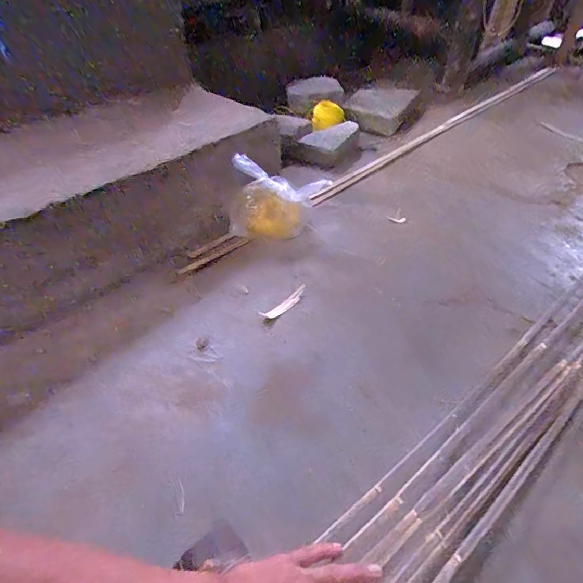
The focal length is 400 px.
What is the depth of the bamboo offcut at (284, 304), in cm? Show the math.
Edges: (261, 316), (305, 286)
True size: about 10.0 cm
Size in pixels = sqrt((305 - 261)^2 + (316 - 286)^2) = 53 px
Distance from the camera = focal length * true size / size in pixels = 400 * 10.0 / 53 = 75.5 cm
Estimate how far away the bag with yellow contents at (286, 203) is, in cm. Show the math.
Edges: (230, 232), (331, 181)
True size: about 23.9 cm
Size in pixels = sqrt((331 - 230)^2 + (232 - 181)^2) = 113 px
Distance from the camera = focal length * true size / size in pixels = 400 * 23.9 / 113 = 84.6 cm
